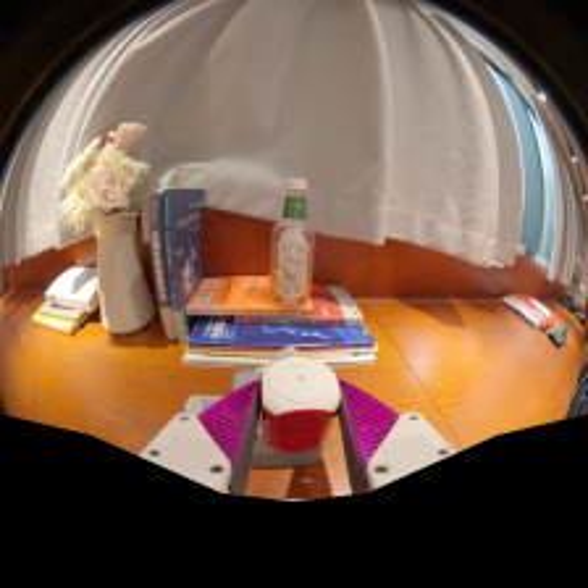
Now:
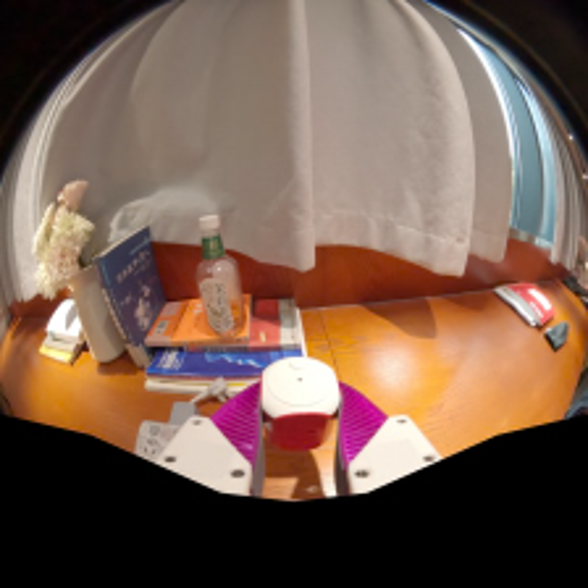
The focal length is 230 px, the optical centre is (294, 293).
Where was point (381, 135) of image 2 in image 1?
[428, 149]
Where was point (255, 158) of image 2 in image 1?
[337, 143]
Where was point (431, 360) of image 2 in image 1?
[468, 343]
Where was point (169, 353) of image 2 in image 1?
[214, 324]
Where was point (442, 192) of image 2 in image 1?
[476, 198]
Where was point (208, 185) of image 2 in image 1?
[276, 162]
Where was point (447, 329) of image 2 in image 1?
[472, 322]
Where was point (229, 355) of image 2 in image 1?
[290, 328]
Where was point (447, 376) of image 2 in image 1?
[483, 355]
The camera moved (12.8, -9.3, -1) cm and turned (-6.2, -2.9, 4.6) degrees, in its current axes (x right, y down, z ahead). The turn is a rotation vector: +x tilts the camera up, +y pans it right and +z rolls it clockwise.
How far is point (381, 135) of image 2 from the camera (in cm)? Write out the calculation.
Same point in image 1: (428, 149)
Lens distortion: too large to triangulate
Estimated depth: about 32.7 cm
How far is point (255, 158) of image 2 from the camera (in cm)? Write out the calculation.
Same point in image 1: (337, 143)
Lens distortion: too large to triangulate
Estimated depth: about 31.0 cm
